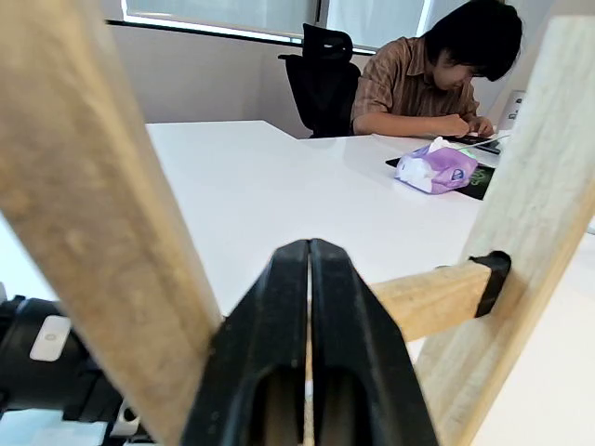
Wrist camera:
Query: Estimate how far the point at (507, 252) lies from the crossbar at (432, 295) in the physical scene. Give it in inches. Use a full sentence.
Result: The distance from the crossbar at (432, 295) to the point at (507, 252) is 1.8 inches.
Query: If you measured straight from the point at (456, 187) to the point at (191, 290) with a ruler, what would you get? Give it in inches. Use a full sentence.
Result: The point at (191, 290) lies at a distance from the point at (456, 187) of about 24.6 inches.
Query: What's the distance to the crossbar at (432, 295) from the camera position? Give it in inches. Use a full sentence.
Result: In this image, the depth of the crossbar at (432, 295) is roughly 4.1 inches.
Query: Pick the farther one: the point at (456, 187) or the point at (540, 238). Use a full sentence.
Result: For the point at (456, 187) versus the point at (540, 238), the deeper object is the point at (456, 187).
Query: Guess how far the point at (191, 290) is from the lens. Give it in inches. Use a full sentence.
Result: Along the camera's viewing axis, the point at (191, 290) is 2.6 inches out.
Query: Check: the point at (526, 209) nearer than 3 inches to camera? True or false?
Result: false
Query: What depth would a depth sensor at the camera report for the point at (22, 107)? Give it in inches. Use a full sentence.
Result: The depth of the point at (22, 107) is 1.7 inches.
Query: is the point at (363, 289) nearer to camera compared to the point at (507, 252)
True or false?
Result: true
